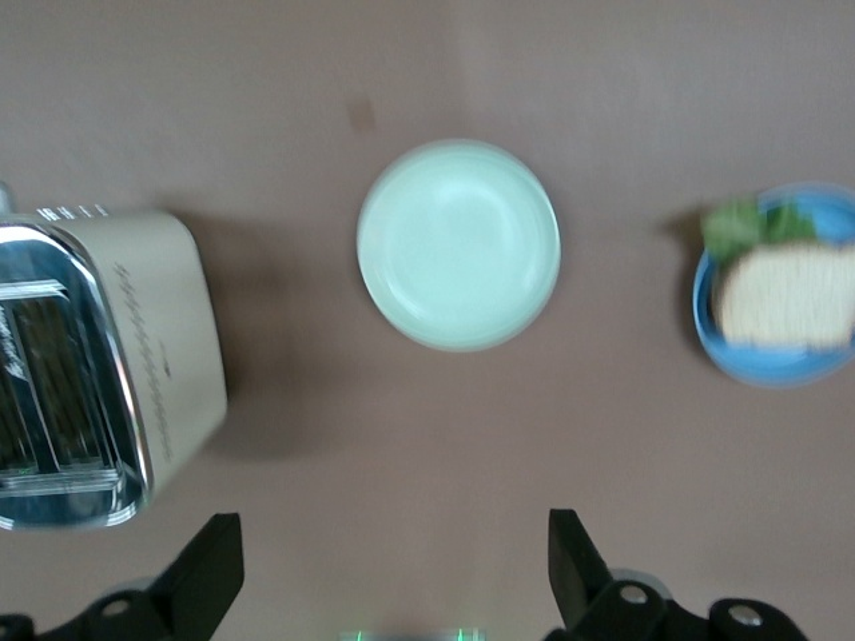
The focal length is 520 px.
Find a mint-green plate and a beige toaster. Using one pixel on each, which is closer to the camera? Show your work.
Mint-green plate: at (458, 245), depth ~ 53.1 cm
Beige toaster: at (95, 361), depth ~ 38.1 cm
Compare the depths: 38.1 < 53.1
Closer to the camera: beige toaster
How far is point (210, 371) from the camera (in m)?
0.52
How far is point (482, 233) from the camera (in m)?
0.53
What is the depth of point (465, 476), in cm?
61.0
